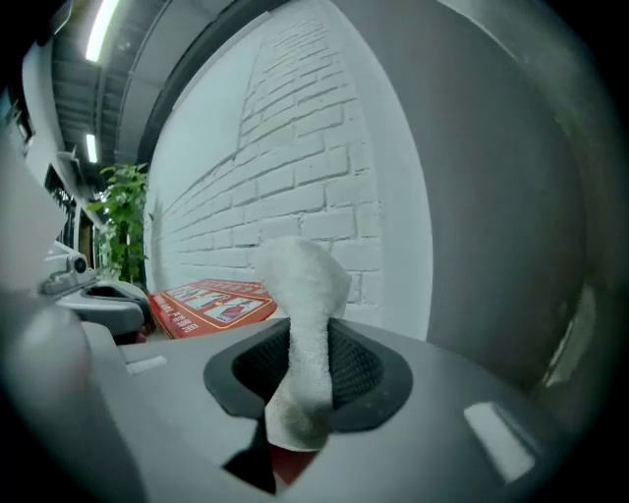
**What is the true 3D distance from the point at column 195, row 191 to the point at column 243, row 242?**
About 17.6 inches, straight-line.

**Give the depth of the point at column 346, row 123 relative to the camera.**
Roughly 10.3 inches.

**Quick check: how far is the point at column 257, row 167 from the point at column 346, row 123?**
roughly 10.1 inches

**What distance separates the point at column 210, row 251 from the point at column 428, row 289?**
Looks like 25.1 inches.

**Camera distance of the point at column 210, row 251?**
It's 19.3 inches away.

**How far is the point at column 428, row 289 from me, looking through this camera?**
The camera is 7.5 inches from the point at column 428, row 289.

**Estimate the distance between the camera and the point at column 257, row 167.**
About 14.6 inches from the camera.

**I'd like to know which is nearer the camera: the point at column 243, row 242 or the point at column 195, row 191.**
The point at column 243, row 242 is closer to the camera.

